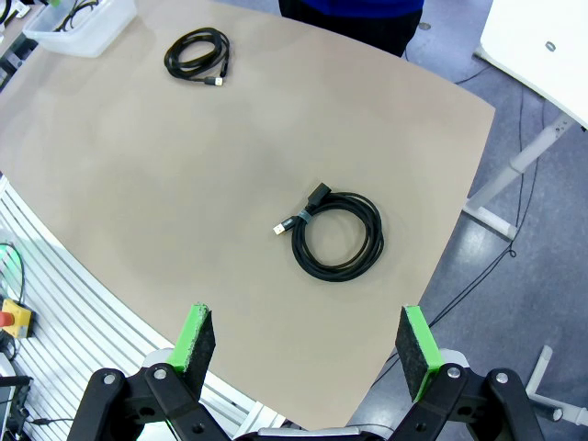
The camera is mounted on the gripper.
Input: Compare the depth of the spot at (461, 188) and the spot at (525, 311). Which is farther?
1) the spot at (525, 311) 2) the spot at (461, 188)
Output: 1)
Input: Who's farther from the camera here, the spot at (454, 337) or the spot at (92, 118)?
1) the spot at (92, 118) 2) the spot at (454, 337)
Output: 2)
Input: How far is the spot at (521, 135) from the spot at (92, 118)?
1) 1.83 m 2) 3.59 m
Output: 1)
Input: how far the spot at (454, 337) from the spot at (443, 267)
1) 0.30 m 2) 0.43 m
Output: 1)
